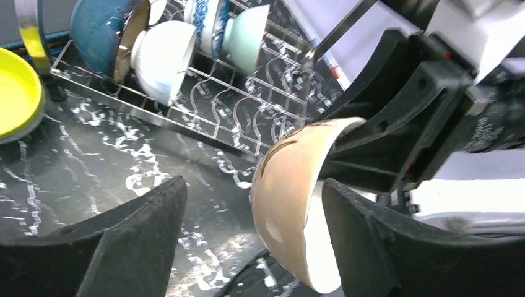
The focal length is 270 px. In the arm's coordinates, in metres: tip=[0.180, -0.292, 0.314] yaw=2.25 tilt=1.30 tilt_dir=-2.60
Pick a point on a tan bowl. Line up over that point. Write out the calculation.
Tan bowl: at (286, 188)
Where the gripper would land: (164, 231)
Offset right in the image ≈ 0.018 m
Offset up in the image ≈ -0.002 m
Image right, in the arm's axes = (cos(yaw), sin(yaw)) = (cos(2.25), sin(2.25)) = (-0.628, 0.778)
Image up, in the arm's axes = (-sin(yaw), cos(yaw)) = (-0.778, -0.628)
Move = offset right × image right + offset up × image up = 0.018 × (-0.628, 0.778) + (-0.002) × (-0.778, -0.628) = (-0.010, 0.015) m
Goal = tip + move = (0.180, -0.292) + (-0.010, 0.015) = (0.170, -0.277) m
Distance to move = √((-0.010)² + 0.015²) = 0.018 m
Lined up already (within 0.02 m)? 0.018 < 0.02, so yes
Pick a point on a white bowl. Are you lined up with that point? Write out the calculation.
White bowl: at (163, 52)
Where the gripper would land: (164, 231)
Offset right in the image ≈ -0.051 m
Offset up in the image ≈ 0.199 m
Image right, in the arm's axes = (cos(yaw), sin(yaw)) = (cos(2.25), sin(2.25)) = (-0.628, 0.778)
Image up, in the arm's axes = (-sin(yaw), cos(yaw)) = (-0.778, -0.628)
Move = offset right × image right + offset up × image up = -0.051 × (-0.628, 0.778) + 0.199 × (-0.778, -0.628) = (-0.123, -0.165) m
Goal = tip + move = (0.180, -0.292) + (-0.123, -0.165) = (0.057, -0.457) m
Distance to move = √((-0.123)² + (-0.165)²) = 0.206 m
Lined up (within 0.02 m)? 0.206 ≥ 0.02, so no
